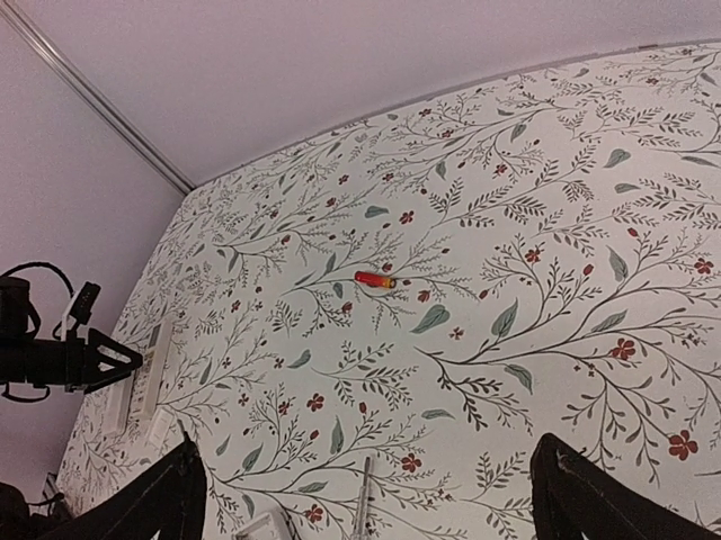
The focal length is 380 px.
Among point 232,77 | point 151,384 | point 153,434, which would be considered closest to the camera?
point 153,434

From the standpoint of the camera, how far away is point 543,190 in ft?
1.028

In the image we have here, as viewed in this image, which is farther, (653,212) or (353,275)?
(353,275)

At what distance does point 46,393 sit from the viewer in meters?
0.483

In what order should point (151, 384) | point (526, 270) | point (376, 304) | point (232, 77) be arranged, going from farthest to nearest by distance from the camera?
1. point (232, 77)
2. point (151, 384)
3. point (376, 304)
4. point (526, 270)

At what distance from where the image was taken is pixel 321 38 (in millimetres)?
496

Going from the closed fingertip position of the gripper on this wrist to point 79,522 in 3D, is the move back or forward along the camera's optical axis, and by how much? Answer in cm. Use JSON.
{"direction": "back", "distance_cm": 4.4}

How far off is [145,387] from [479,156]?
1.636 ft

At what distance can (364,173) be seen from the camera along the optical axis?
0.474 meters

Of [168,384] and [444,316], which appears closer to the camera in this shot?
[444,316]

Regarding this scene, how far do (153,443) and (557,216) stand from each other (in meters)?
0.502

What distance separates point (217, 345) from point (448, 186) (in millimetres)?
319

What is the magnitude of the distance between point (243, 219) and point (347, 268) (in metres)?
0.268

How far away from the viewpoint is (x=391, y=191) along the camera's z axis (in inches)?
16.76

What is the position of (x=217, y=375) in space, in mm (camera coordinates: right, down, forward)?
(-163, 121, 402)

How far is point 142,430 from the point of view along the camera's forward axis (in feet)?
1.380

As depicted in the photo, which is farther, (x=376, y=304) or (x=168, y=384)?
(x=168, y=384)

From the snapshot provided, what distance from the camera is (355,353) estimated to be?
322 millimetres

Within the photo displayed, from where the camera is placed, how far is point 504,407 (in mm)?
232

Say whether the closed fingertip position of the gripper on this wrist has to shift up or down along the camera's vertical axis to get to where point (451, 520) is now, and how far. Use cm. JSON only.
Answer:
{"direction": "down", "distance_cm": 10.8}

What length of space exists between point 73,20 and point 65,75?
144mm

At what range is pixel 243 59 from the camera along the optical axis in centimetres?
54.9

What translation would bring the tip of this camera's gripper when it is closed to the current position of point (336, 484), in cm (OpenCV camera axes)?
(-2.1, 11.0, 16.5)

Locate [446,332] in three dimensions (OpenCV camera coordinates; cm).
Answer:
(6.5, 4.9, 28.9)

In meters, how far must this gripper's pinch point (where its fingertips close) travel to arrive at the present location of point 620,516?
0.064

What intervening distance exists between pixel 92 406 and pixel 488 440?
65.2cm

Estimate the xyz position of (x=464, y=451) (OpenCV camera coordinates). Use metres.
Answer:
(0.067, 0.121, 0.228)
